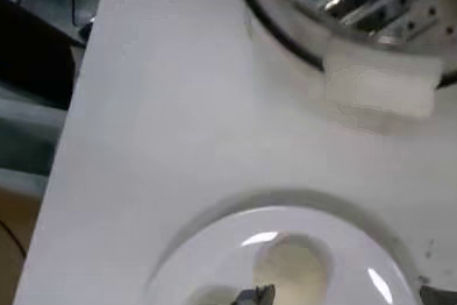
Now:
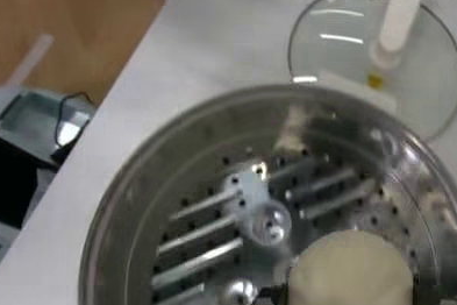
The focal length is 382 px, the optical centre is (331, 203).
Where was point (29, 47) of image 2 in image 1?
out of view
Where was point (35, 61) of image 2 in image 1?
out of view
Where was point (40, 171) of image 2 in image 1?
[73, 48]
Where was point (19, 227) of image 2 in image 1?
[69, 111]
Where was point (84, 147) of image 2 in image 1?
out of view
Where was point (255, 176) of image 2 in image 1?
out of view
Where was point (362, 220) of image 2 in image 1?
out of view
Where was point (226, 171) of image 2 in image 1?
out of view
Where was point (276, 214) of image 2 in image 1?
out of view
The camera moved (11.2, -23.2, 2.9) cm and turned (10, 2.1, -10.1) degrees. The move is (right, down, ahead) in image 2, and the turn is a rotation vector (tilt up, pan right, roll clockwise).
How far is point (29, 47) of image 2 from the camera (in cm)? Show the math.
Match in image 1: out of view, so can't triangulate
Depth by eye ≈ 128.5 cm
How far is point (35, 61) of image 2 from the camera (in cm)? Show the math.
Match in image 1: out of view, so can't triangulate
Depth by eye ≈ 127.4 cm
